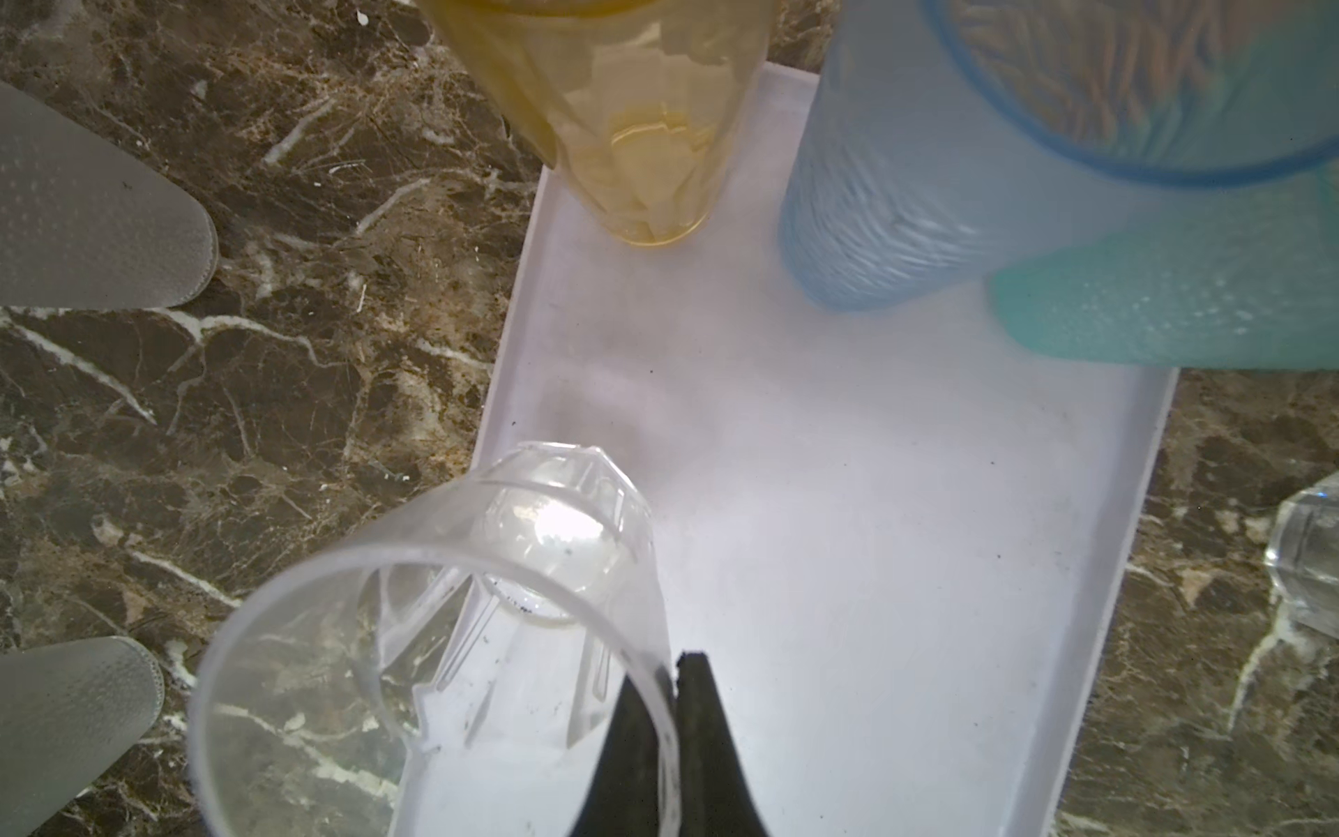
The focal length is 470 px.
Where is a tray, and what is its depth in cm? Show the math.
Pixel: (869, 508)
Endpoints: (526, 239), (1089, 693)
Apparent size = √((1089 − 526)² + (693 − 239)²) = 723 px
Physical size ≈ 29.1 cm
Depth = focal length × physical size / apparent size = 470 × 29.1 / 723 = 18.9 cm
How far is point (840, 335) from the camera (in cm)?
20.3
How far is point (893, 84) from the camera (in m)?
0.079
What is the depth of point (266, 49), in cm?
21.6
